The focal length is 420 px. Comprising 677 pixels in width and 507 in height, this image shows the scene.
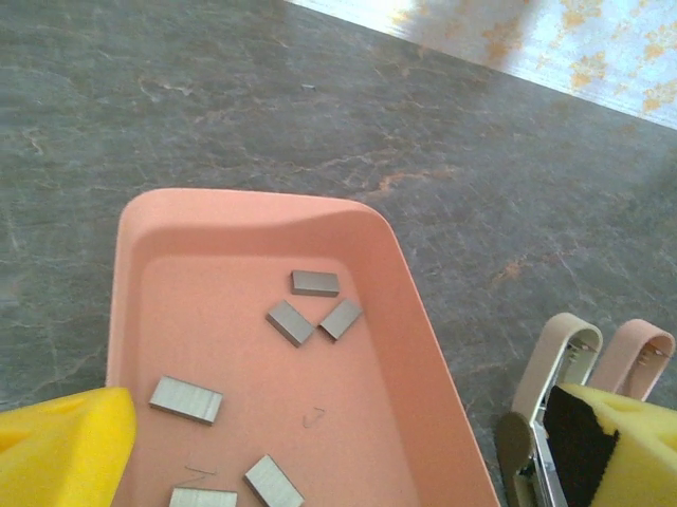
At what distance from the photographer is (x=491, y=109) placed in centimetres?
47.1

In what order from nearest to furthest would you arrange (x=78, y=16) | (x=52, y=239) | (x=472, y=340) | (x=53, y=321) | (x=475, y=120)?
(x=53, y=321), (x=52, y=239), (x=472, y=340), (x=78, y=16), (x=475, y=120)

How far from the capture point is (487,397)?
9.12 inches

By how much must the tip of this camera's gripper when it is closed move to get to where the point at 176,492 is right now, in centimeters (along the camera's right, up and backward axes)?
(-5.9, -5.3, -5.9)

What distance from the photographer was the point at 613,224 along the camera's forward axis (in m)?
0.402

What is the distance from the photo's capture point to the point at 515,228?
1.118 feet

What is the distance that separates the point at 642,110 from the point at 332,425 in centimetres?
71.6

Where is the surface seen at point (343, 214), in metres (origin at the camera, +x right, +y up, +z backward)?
(0.005, 0.021, -0.226)

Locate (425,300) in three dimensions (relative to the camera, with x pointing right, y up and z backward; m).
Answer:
(0.058, -0.029, -0.260)

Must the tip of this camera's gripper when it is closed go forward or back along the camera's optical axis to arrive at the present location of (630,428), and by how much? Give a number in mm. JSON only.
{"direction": "back", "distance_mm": 24}

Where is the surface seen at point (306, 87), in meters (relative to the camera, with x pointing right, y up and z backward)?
(-0.024, 0.148, -0.365)

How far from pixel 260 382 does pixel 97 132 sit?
0.607 ft

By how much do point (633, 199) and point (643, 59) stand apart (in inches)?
10.02

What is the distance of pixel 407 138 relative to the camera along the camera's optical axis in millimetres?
370

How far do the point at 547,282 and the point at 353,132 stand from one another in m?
0.193

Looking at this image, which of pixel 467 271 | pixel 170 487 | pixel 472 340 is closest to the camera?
pixel 170 487

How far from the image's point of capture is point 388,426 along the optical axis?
200mm

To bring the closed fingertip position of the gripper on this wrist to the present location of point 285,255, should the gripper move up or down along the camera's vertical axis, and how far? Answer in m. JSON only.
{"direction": "up", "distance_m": 0.034}

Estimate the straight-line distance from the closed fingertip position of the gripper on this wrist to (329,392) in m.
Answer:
0.112

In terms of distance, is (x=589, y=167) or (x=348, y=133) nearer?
(x=348, y=133)

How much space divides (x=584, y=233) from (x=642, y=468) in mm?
360

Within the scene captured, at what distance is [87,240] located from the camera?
0.208 m

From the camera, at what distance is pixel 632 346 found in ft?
0.684

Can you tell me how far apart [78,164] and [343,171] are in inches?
6.69

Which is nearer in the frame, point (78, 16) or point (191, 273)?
point (191, 273)

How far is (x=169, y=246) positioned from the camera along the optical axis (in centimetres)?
21.3

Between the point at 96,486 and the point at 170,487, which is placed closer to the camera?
the point at 96,486
